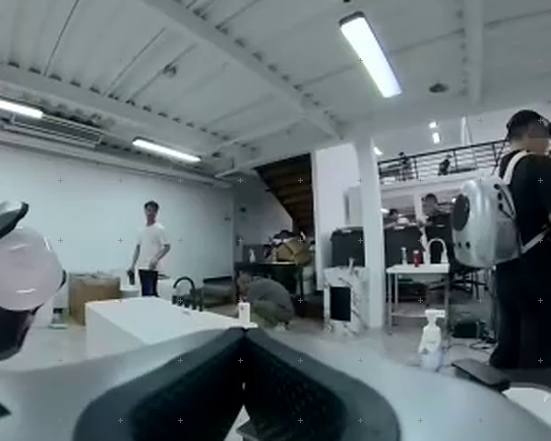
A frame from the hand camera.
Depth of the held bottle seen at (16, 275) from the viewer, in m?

0.17 metres

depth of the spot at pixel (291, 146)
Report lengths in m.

4.18 metres

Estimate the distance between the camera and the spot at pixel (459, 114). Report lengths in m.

2.90 metres

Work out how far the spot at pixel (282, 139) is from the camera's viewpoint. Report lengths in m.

4.26 metres

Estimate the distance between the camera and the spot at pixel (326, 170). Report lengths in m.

4.38 metres

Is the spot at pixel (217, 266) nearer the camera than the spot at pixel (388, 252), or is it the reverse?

the spot at pixel (388, 252)

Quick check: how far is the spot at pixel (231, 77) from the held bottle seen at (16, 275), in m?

2.84 metres

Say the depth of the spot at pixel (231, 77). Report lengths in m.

2.54 metres

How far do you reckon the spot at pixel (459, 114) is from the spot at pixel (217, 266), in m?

5.05 metres

